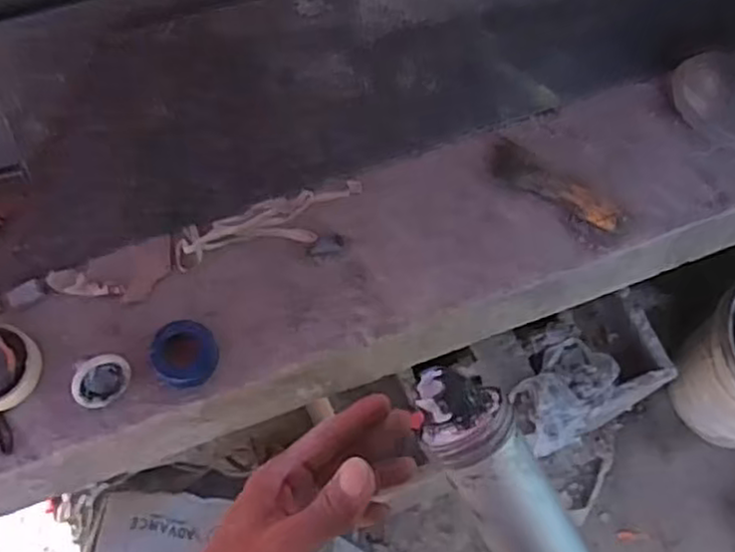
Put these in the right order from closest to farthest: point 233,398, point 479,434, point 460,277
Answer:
point 479,434
point 233,398
point 460,277

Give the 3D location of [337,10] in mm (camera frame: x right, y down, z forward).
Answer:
(-33, -291, 784)

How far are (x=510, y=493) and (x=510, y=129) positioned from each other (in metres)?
0.533

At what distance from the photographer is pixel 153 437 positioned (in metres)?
0.746

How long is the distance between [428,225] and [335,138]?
0.474 ft

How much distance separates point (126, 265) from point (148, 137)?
137mm

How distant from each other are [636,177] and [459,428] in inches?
21.58

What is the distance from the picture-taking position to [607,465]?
141.8cm

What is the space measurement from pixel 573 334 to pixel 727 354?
1.008ft

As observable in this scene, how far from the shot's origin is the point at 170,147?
2.498 feet

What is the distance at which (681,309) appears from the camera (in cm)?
154.6

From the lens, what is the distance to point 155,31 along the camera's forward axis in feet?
2.416

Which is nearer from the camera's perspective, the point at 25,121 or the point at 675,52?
the point at 25,121

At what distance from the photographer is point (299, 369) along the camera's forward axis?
2.421 feet

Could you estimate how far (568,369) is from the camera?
3.625 feet

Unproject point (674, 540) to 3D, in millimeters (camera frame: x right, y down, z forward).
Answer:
(585, 504, 1364)

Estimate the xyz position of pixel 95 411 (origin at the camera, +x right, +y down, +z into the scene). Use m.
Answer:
(-0.264, 0.131, 0.693)

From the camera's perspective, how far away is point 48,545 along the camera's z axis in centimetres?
133.6

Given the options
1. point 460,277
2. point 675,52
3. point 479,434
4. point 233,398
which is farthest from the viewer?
point 675,52

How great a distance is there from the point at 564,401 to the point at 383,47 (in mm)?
591

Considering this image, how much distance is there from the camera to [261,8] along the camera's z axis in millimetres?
762

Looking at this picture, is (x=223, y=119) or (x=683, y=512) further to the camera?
(x=683, y=512)
